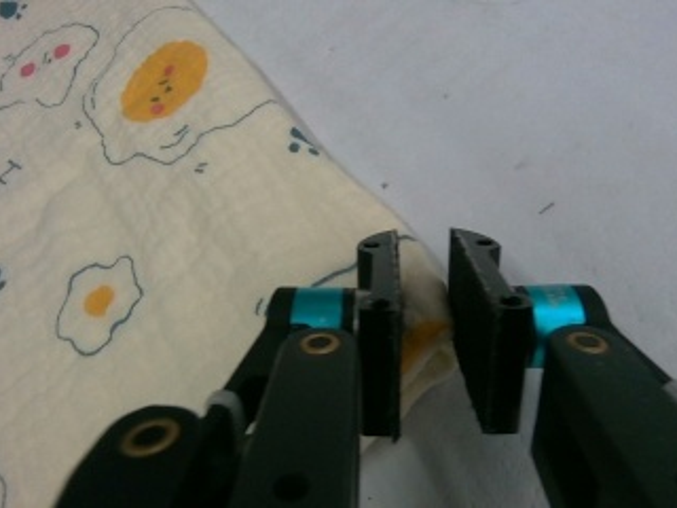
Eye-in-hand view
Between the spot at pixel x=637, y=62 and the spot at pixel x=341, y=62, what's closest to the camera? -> The spot at pixel x=637, y=62 is the nearer one.
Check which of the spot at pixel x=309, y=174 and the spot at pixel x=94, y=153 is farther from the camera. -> It's the spot at pixel x=94, y=153.
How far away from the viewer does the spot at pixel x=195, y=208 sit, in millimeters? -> The spot at pixel x=195, y=208 sits about 147 mm away.
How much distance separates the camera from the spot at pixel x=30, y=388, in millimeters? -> It's 137 mm away.
